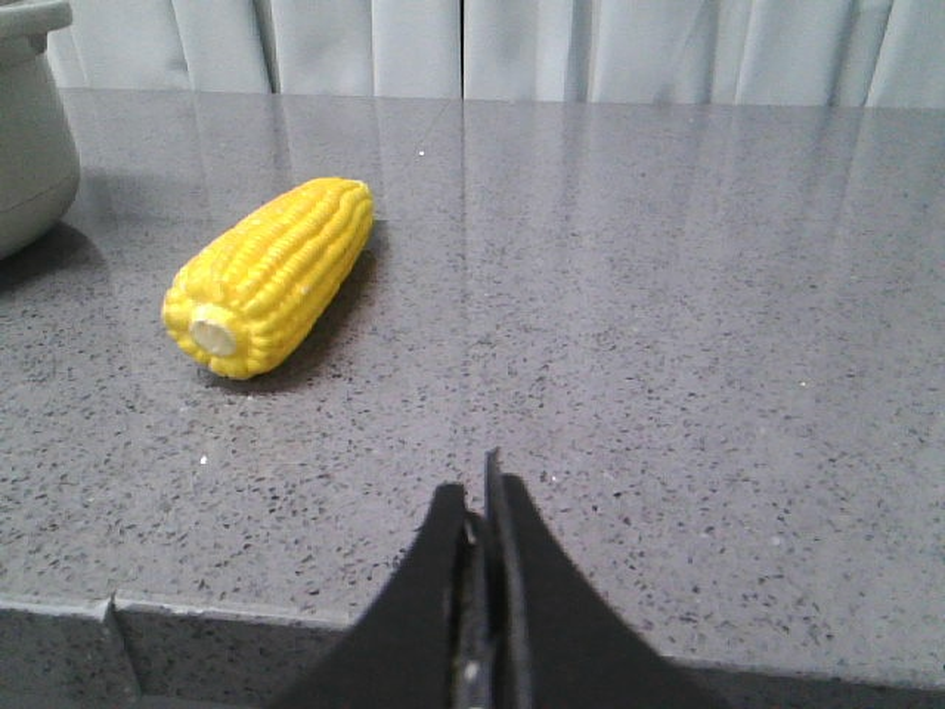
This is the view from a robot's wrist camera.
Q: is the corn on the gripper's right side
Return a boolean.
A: False
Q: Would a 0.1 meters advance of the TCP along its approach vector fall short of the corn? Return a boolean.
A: True
